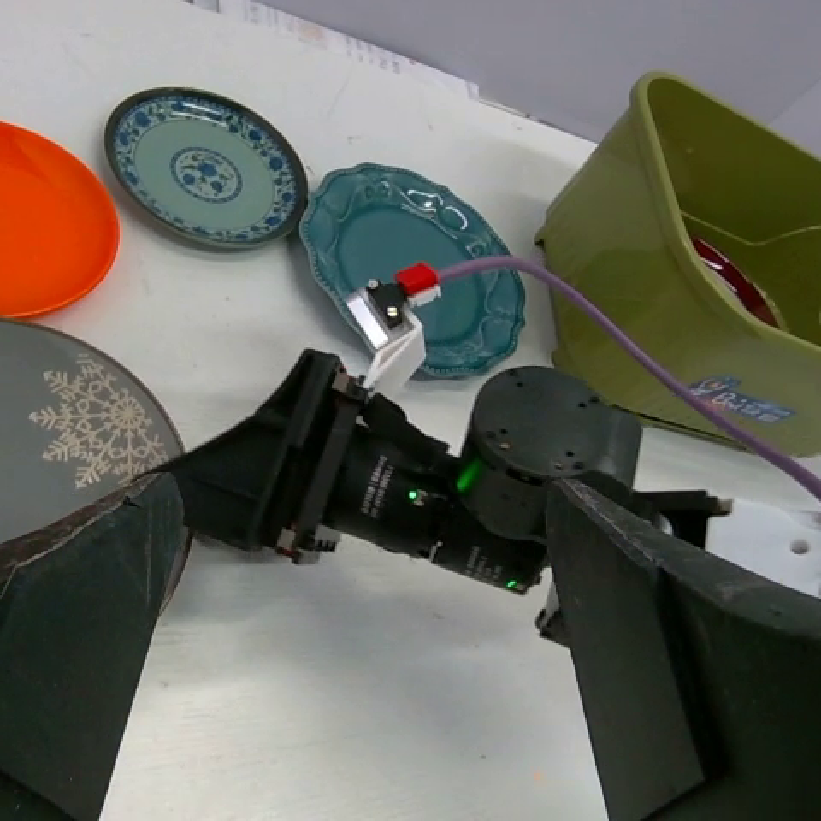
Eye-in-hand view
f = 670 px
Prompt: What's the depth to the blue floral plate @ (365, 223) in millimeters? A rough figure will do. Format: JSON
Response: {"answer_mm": 555}

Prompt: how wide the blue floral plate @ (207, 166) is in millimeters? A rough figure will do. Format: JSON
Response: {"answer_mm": 149}

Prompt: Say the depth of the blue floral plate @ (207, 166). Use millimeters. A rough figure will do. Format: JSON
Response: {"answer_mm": 511}

